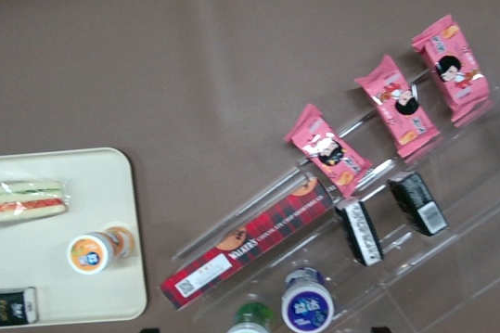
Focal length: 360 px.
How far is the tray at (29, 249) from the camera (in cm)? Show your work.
Actual size ≈ 26.8 cm
Edge pixels: (57, 152), (71, 323)
Apparent size = √((71 - 57)² + (323 - 152)²) = 172 px
Distance = focal length × actual size / apparent size = 360 × 26.8 / 172 = 56.1 cm
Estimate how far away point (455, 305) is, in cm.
55.1
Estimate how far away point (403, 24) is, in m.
0.509
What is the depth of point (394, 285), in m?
0.550
